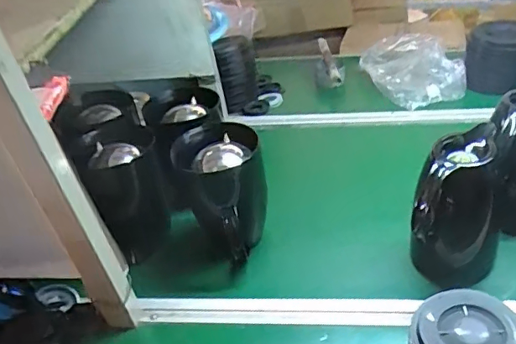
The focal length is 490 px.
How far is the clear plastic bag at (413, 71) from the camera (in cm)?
118.9
